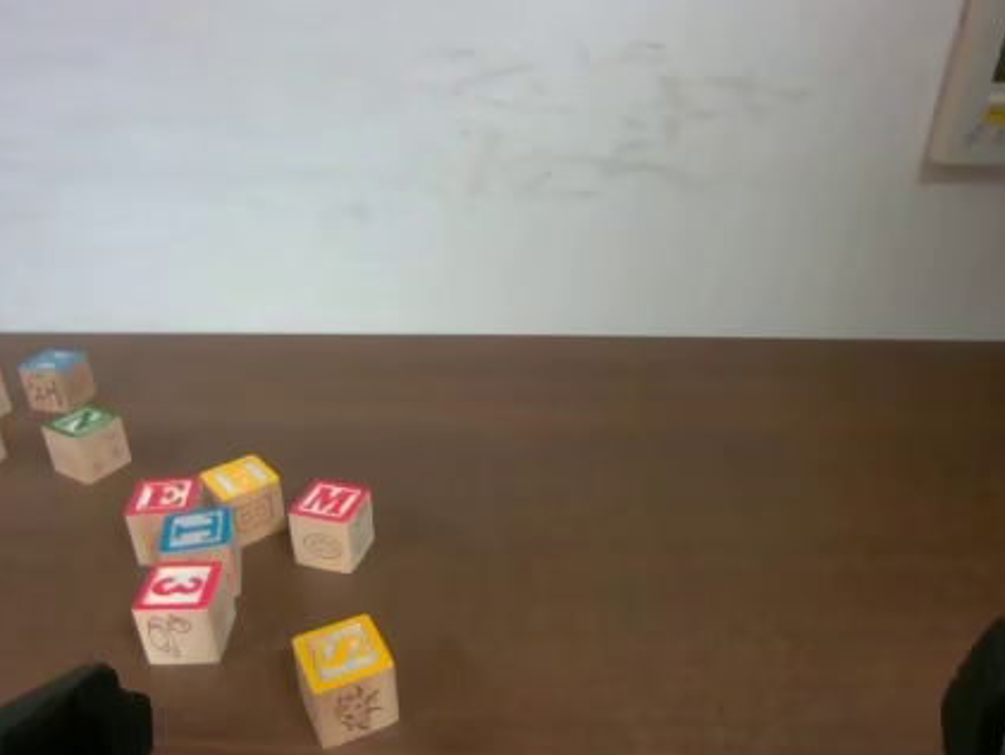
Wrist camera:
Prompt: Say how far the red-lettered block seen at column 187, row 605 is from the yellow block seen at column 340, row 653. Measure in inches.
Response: About 2.8 inches, straight-line.

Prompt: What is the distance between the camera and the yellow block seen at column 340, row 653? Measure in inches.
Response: That's 11.4 inches.

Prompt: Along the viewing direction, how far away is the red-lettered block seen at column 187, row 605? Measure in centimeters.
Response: The red-lettered block seen at column 187, row 605 sits about 31.1 centimeters away.

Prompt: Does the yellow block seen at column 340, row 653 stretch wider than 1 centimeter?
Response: yep

